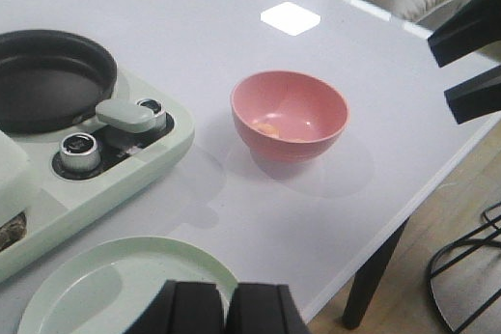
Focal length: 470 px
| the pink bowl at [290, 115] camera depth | 23 in. |
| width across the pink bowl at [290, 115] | 5 in. |
